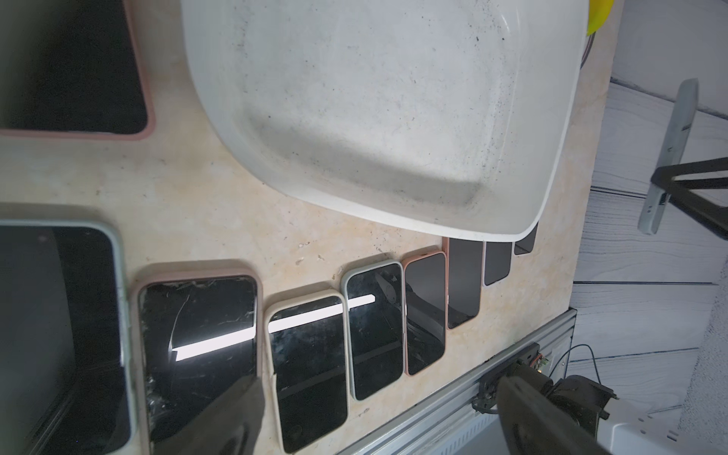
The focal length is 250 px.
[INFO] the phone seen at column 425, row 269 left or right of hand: right
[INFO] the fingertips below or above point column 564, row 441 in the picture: above
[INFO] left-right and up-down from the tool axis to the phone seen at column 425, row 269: right: 0.067 m and down: 0.083 m
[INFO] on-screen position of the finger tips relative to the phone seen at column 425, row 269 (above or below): below
